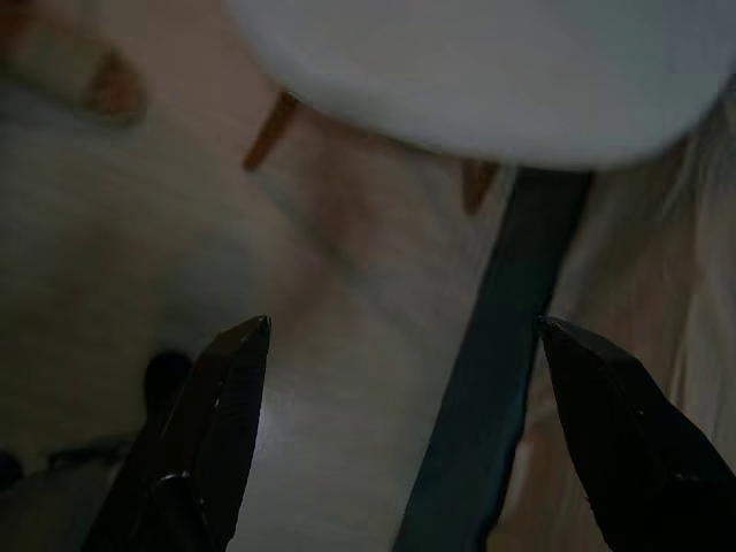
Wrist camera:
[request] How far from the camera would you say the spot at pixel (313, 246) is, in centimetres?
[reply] It's about 70cm away.
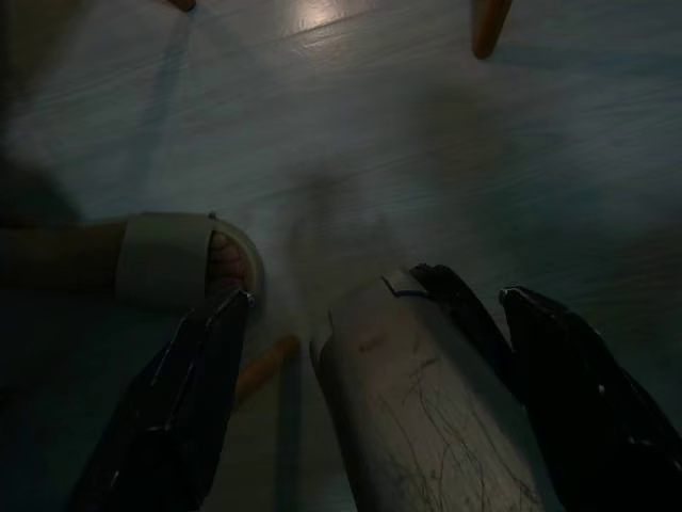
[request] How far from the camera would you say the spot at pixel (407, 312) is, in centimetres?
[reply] It's about 17cm away.
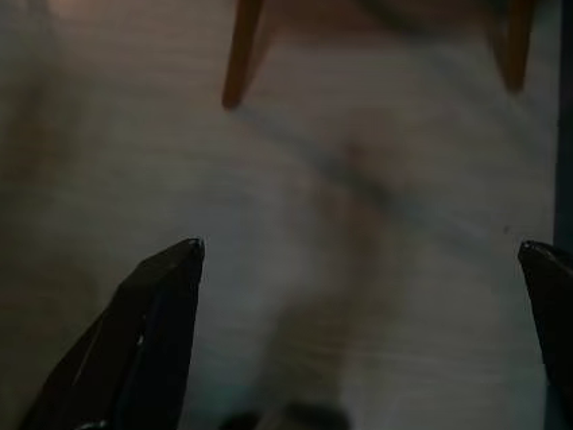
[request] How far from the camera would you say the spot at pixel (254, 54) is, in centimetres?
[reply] It's about 68cm away.
